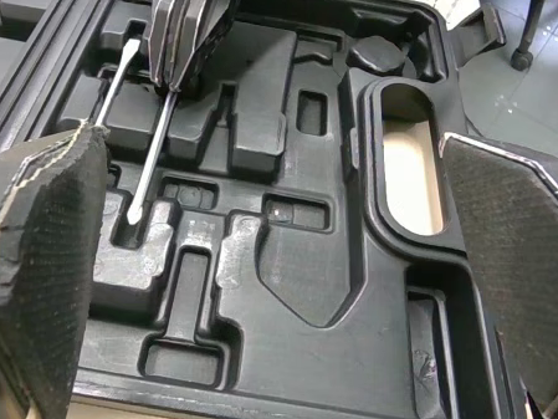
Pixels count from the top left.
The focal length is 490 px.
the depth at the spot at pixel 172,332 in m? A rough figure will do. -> 0.17
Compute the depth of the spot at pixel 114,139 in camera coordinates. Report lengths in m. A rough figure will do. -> 0.20
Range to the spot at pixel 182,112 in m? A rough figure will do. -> 0.22
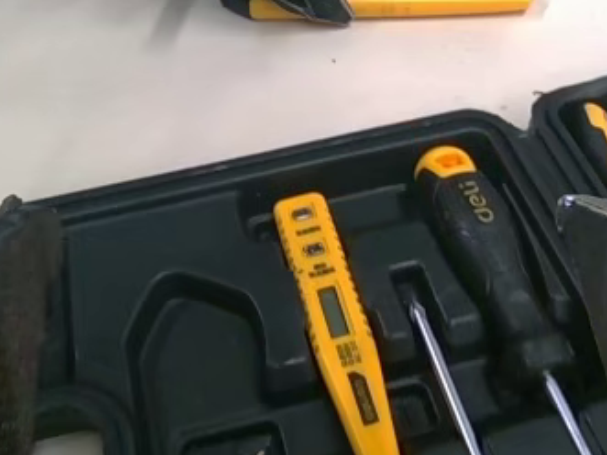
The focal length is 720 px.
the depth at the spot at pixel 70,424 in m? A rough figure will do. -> 0.21
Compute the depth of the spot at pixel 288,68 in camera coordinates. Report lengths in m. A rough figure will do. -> 0.30
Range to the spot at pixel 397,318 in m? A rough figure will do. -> 0.22
